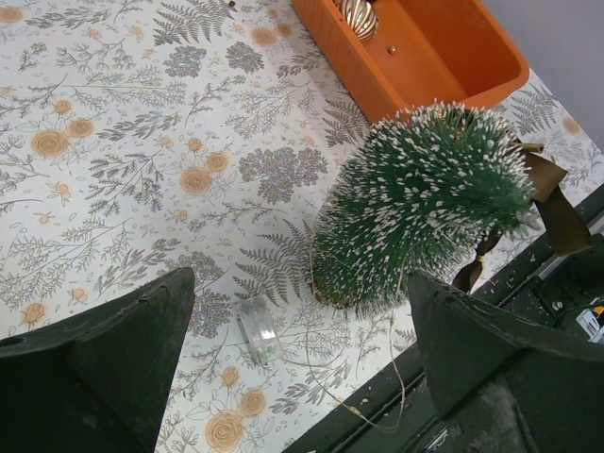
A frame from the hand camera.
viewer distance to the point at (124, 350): 9.2 centimetres
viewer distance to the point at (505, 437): 7.8 centimetres
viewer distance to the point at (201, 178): 49.0 centimetres
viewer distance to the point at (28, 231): 41.5 centimetres
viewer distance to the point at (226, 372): 41.8 centimetres
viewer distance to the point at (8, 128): 44.9 centimetres
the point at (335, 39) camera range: 55.0 centimetres
